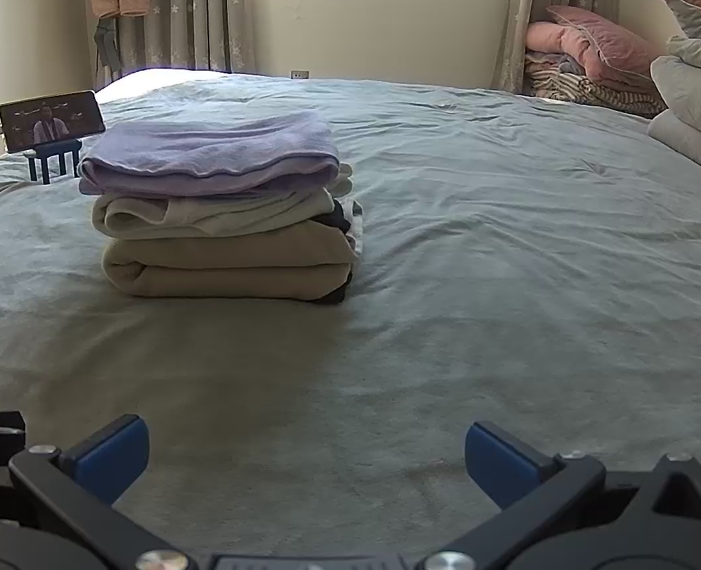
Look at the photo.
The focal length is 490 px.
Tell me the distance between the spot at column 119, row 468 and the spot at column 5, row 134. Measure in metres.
Roughly 0.652 metres in a straight line.
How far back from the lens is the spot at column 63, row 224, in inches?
18.0 inches or so.
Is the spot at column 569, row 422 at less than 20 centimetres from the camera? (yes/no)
no
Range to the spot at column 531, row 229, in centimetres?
Depth: 50.7 centimetres.
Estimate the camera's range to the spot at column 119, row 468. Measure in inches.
The camera is 4.0 inches from the spot at column 119, row 468.
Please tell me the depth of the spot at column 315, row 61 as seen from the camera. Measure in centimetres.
It's about 225.4 centimetres away.
